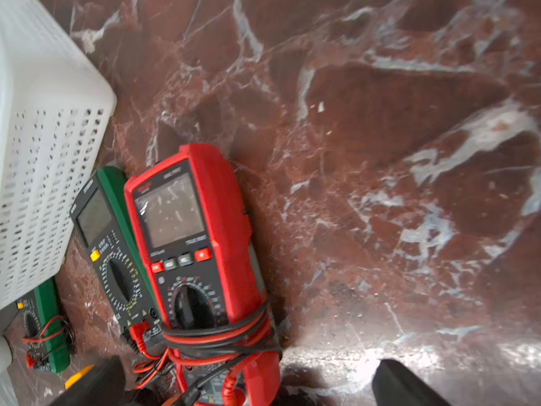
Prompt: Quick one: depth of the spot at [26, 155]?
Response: Depth: 19.8 cm.

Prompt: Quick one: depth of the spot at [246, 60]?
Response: Depth: 19.5 cm.

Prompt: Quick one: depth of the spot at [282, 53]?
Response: Depth: 18.3 cm.

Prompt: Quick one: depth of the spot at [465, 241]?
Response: Depth: 15.3 cm.

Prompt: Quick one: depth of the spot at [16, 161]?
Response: Depth: 19.3 cm.

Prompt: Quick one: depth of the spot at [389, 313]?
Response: Depth: 17.4 cm.

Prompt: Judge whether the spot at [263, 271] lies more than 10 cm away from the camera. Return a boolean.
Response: True

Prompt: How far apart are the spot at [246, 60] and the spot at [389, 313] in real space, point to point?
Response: That's roughly 18.6 cm.

